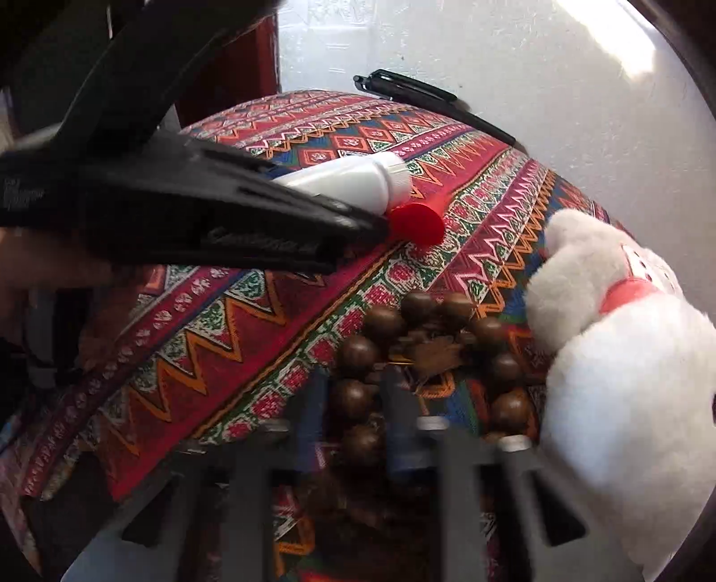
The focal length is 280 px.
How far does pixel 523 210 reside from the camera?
0.194 m

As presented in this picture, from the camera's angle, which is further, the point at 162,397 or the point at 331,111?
the point at 331,111

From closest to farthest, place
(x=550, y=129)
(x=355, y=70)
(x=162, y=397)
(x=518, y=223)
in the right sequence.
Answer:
(x=162, y=397) → (x=518, y=223) → (x=550, y=129) → (x=355, y=70)

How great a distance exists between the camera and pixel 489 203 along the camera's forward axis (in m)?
0.193

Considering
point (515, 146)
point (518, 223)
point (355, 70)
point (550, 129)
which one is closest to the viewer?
point (518, 223)

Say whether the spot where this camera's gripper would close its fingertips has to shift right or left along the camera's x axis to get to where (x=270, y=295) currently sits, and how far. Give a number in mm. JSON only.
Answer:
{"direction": "left", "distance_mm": 42}

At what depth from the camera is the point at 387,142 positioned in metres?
0.239

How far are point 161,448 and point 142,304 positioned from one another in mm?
85

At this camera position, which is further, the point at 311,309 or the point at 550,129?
the point at 550,129

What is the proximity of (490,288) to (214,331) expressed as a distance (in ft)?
0.500

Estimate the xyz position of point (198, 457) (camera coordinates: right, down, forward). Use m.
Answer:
(-0.044, 0.044, 0.061)

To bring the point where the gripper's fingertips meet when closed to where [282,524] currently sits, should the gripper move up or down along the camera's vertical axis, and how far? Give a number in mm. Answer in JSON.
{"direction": "down", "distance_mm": 50}

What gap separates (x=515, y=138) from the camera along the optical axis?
33.8cm

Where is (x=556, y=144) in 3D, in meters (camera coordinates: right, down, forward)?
(0.331, -0.257, 0.292)

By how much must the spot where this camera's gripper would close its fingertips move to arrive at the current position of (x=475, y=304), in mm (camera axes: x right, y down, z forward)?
(67, -36, 9)

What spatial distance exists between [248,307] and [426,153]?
217 millimetres

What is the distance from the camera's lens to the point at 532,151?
0.332 m

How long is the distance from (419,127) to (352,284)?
254mm

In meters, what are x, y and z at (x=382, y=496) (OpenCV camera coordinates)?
(0.012, 0.075, 0.088)

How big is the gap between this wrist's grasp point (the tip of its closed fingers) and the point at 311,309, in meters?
0.040

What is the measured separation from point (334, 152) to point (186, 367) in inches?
8.25

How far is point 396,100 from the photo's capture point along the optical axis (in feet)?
1.273

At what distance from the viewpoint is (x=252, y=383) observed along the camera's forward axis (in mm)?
112

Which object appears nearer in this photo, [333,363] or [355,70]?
[333,363]

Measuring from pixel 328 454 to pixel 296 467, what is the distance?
39 mm

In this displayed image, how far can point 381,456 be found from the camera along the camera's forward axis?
0.090 metres

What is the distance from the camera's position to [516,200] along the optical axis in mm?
200
